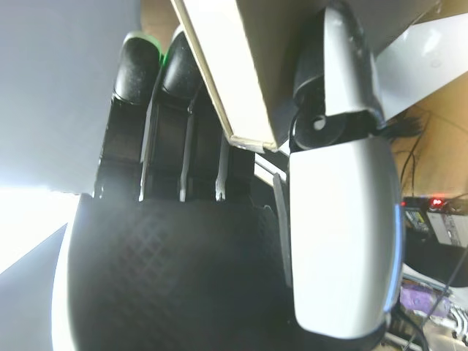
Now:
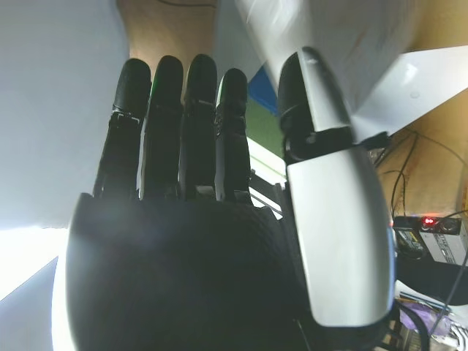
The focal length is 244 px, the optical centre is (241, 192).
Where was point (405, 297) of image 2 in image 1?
[407, 278]
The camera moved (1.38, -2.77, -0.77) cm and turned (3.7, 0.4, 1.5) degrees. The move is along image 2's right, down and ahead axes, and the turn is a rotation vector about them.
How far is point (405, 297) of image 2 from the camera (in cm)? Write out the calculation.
Match in image 1: (407, 278)
Lens distortion: small
With the camera's turn undone = (407, 278) rotated by (-3.7, -0.4, -1.5) degrees = (411, 291)
Parallax in x = 411 - 405 = 6 px, too small to triangulate
Depth by eye ≈ 97.2 cm
